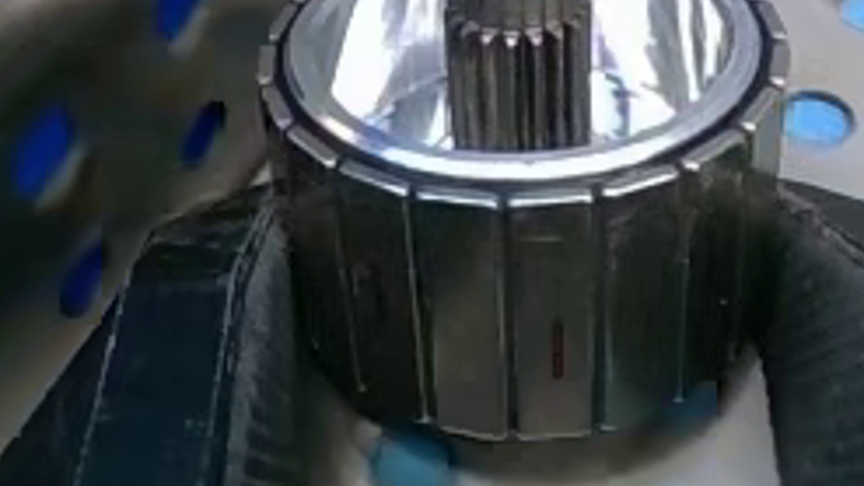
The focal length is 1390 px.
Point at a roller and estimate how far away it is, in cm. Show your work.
Location: (515, 180)
Edges: (278, 185), (764, 185)
Apparent span = 764 - 278 = 486 px
True span ~ 3.1 cm
Depth = focal length * true span / apparent span = 1390 * 3.1 / 486 = 8.9 cm
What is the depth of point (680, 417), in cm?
10.4
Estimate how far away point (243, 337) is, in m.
0.077
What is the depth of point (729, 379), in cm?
9.8
